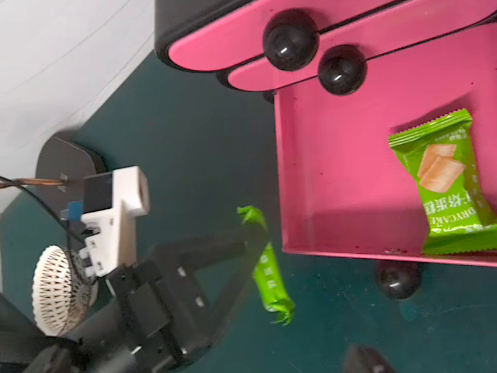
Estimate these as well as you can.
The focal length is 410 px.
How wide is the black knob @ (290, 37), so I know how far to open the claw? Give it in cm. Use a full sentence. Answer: The black knob @ (290, 37) is roughly 2.9 cm across.
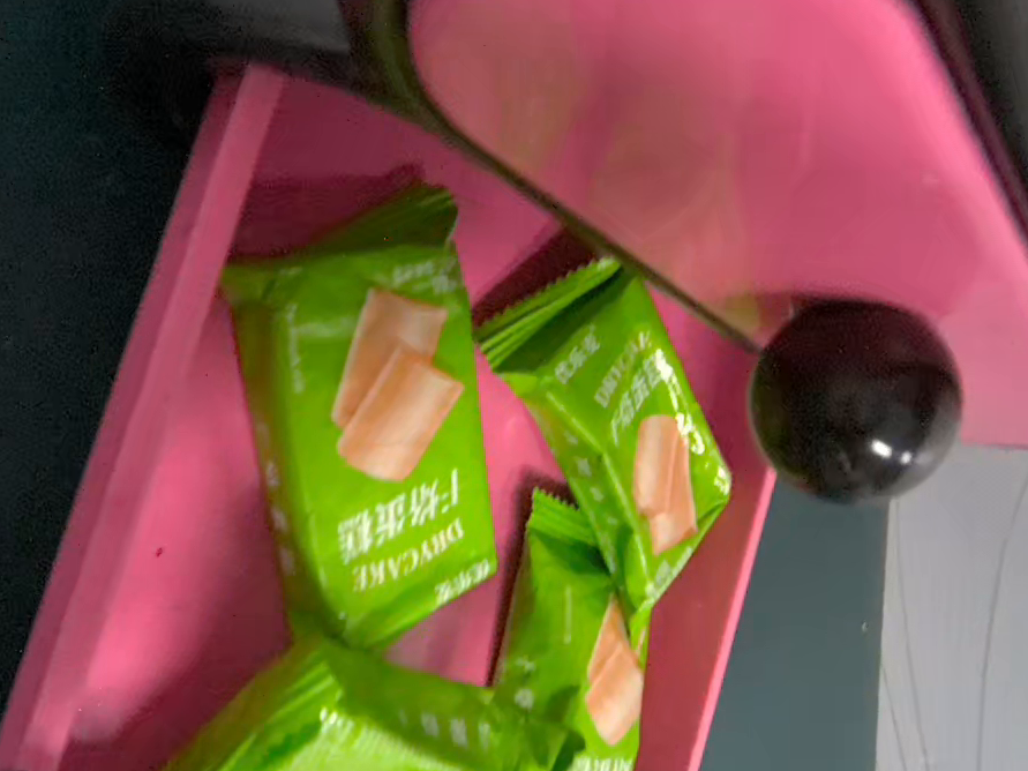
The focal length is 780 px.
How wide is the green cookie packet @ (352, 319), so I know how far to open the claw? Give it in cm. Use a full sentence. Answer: The green cookie packet @ (352, 319) is roughly 4.2 cm across.
